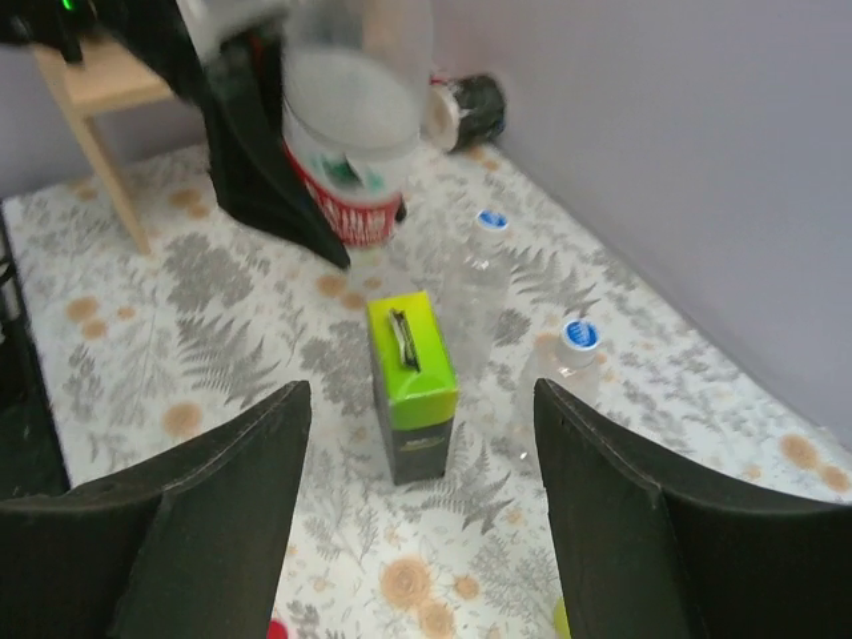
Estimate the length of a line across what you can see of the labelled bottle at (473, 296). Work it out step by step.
True span: about 6.0 cm
Edge pixels: (442, 289), (502, 304)
Apparent span = sqrt((502 - 442)^2 + (304 - 289)^2) = 62 px
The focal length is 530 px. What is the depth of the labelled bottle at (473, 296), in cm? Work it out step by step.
Depth = focal length * true span / apparent span = 530 * 6.0 / 62 = 51.3 cm
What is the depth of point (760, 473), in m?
0.555
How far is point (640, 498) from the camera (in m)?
0.073
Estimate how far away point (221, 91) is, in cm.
25.5
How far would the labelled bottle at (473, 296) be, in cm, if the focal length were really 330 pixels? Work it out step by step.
Depth = focal length * true span / apparent span = 330 * 6.0 / 62 = 31.9 cm
